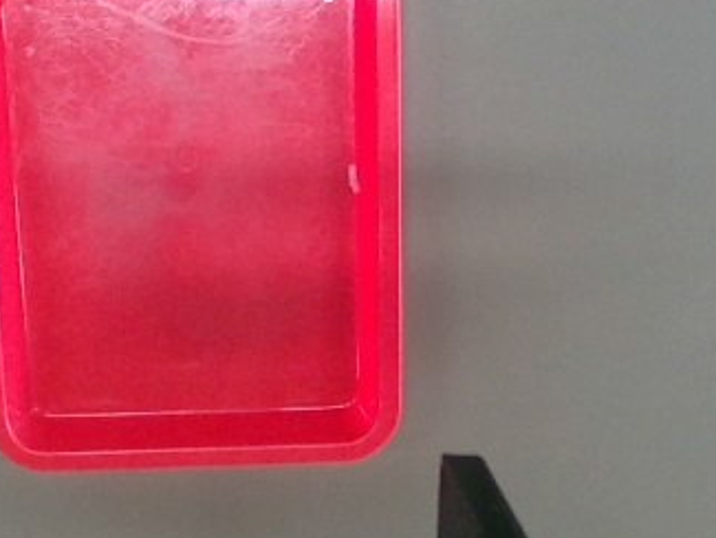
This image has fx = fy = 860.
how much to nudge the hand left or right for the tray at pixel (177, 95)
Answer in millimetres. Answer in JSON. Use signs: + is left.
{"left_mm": 34}

